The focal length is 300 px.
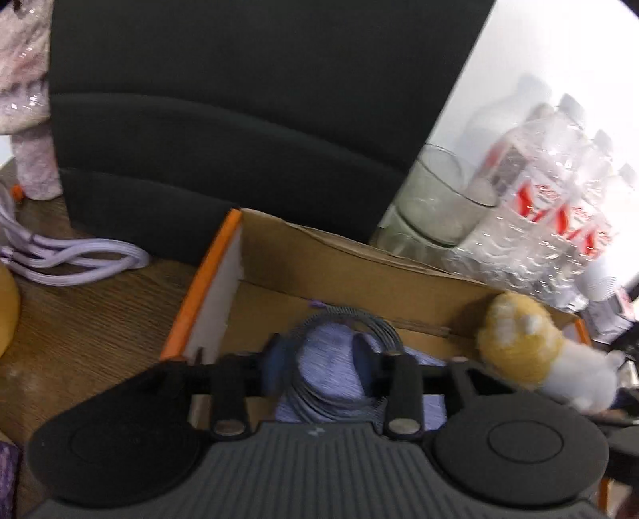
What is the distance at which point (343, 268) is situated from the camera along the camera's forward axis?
0.20 m

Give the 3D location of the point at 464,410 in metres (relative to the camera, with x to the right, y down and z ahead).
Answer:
(0.036, 0.035, 0.061)

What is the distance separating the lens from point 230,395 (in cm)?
7.3

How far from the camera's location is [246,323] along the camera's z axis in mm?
207

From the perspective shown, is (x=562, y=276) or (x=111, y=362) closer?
(x=111, y=362)

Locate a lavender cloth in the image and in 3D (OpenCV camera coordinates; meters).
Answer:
(324,359), at (0.004, 0.062, 0.193)

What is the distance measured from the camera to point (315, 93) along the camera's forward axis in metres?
0.13

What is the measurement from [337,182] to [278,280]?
0.09 meters

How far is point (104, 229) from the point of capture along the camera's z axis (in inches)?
8.04

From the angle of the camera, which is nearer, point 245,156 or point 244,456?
point 244,456

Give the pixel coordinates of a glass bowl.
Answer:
(435, 200)

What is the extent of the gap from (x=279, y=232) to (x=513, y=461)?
0.553 feet

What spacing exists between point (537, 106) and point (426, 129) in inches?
6.97

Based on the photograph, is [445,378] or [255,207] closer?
[445,378]

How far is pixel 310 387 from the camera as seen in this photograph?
0.582 ft

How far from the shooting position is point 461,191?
0.26 m

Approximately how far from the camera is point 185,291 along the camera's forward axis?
21.0 cm

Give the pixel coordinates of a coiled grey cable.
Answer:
(380, 323)

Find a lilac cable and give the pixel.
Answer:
(68, 256)

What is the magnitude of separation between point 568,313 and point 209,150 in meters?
0.34

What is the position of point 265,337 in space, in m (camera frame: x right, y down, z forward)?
(-0.037, 0.050, 0.204)
